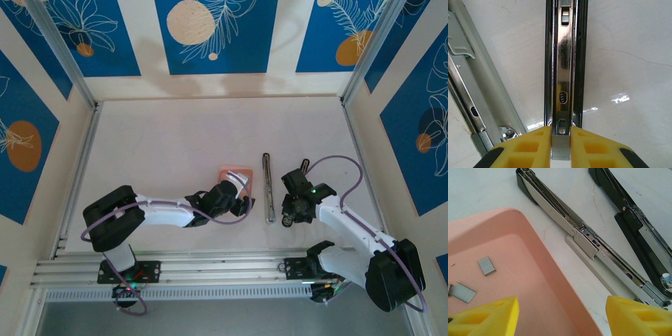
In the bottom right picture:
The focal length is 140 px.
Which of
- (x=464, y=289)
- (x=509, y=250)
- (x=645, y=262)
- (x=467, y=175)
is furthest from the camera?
(x=467, y=175)

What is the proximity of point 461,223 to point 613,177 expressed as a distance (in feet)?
0.831

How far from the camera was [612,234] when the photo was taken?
0.734 feet

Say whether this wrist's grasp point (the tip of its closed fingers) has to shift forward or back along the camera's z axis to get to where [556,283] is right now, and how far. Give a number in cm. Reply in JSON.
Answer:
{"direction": "forward", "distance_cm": 5.6}

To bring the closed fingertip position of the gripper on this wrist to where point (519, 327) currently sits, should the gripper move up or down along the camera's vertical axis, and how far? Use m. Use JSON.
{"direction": "down", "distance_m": 0.043}

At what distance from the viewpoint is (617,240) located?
0.220 meters

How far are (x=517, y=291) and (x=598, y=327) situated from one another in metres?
0.091

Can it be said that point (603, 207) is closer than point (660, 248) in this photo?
No

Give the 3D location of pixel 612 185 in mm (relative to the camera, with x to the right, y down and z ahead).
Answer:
(92, -116, 240)

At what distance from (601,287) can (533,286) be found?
0.088 meters

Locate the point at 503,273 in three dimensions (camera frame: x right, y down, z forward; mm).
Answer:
(-67, 26, 161)

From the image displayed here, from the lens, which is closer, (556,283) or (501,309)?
(501,309)

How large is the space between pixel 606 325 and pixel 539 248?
116mm

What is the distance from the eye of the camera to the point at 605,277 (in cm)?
18.0

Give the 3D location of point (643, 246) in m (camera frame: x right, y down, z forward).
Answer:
(0.127, -0.008, 0.208)

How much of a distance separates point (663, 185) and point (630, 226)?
206 mm

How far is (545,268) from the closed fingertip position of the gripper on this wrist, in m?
0.069

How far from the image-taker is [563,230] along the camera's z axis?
0.209 meters

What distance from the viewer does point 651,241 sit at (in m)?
0.195

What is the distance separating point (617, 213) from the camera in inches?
9.32

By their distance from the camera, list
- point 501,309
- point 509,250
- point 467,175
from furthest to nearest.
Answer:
point 467,175 > point 509,250 > point 501,309

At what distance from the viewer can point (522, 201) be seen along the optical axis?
0.222 meters

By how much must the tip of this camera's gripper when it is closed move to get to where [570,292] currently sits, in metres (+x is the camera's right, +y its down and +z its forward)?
(0.008, 0.003, 0.035)

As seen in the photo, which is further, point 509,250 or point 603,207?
point 603,207

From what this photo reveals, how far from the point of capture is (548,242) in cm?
19.4

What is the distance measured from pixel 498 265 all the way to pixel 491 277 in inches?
0.62

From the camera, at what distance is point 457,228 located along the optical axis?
0.141 metres
